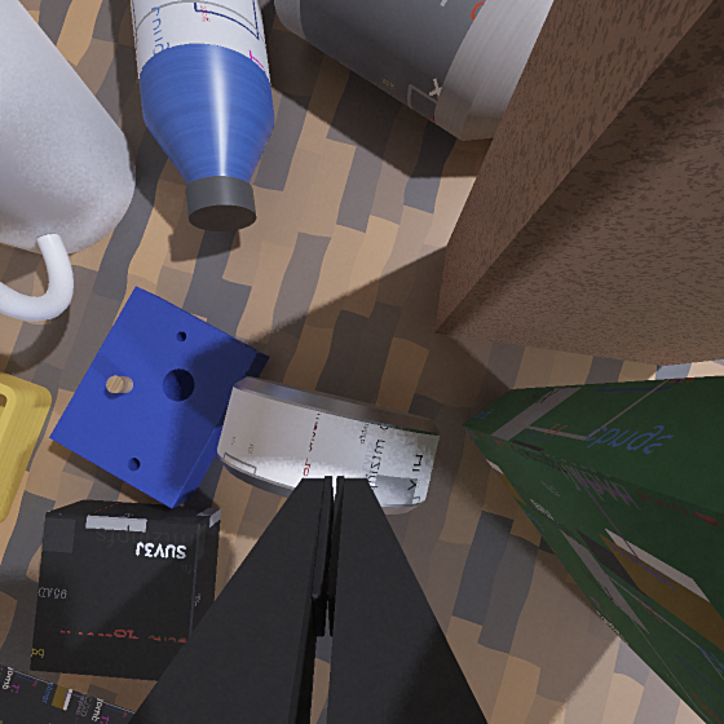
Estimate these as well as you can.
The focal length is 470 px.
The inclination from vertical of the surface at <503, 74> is 39°.
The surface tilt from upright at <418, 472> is 33°.
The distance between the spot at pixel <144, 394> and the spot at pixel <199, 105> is 13 cm.
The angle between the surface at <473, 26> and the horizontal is 26°.
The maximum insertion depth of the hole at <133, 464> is 1 cm.
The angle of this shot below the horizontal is 85°.
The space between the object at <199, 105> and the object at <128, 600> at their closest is 13 cm.
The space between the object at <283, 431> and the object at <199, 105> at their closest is 7 cm.
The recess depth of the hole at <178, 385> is 2 cm.
